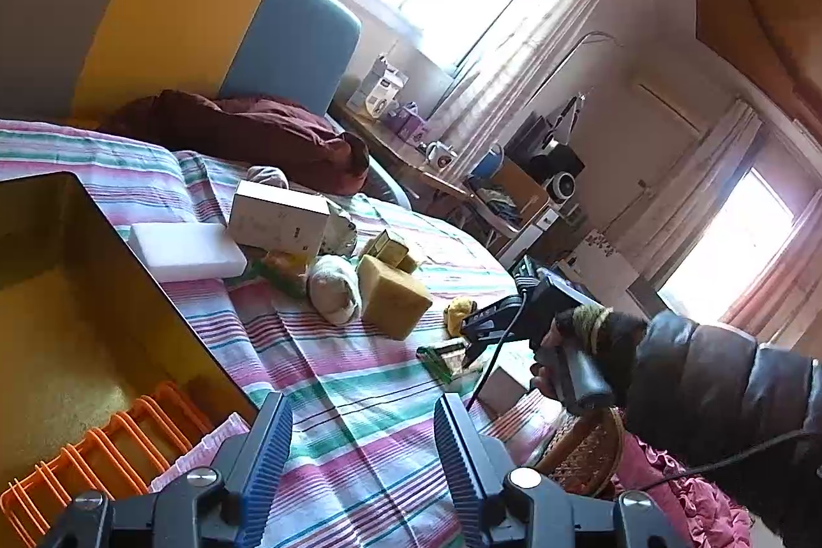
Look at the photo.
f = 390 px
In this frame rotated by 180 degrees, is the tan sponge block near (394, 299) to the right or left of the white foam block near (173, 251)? Left.
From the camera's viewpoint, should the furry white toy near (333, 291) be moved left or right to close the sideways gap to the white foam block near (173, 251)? Left.
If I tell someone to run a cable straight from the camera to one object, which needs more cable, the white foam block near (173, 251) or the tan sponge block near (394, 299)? The tan sponge block.
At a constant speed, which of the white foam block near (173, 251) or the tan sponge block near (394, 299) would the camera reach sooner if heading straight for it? The white foam block.
